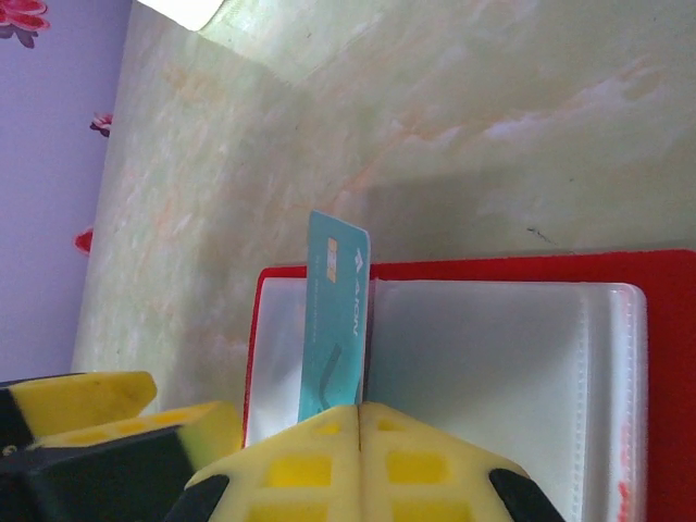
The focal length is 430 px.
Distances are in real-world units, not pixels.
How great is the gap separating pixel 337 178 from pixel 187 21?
9.65 inches

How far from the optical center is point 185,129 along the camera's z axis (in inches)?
12.47

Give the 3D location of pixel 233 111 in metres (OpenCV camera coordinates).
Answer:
(-0.072, -0.091, 0.256)

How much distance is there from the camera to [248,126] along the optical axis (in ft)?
0.78

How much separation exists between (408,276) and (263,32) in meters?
0.19

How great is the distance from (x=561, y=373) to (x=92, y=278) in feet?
1.67

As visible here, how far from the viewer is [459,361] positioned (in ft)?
0.36

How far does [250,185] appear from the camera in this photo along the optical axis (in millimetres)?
223

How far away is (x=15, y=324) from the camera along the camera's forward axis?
53.0cm

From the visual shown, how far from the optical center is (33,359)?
0.54 m

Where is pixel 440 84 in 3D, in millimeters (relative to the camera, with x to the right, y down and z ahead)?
(29, -57, 136)

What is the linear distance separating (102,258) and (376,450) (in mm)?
468

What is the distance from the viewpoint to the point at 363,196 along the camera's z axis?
155 millimetres

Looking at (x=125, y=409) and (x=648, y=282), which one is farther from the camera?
(x=125, y=409)

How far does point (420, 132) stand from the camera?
0.14 metres

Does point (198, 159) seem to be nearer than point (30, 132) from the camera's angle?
Yes

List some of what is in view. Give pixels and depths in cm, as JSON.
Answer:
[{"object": "red square wallet", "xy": [500, 269], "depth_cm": 10.8}, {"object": "flat teal plastic card", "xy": [335, 315], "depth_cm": 10.7}]
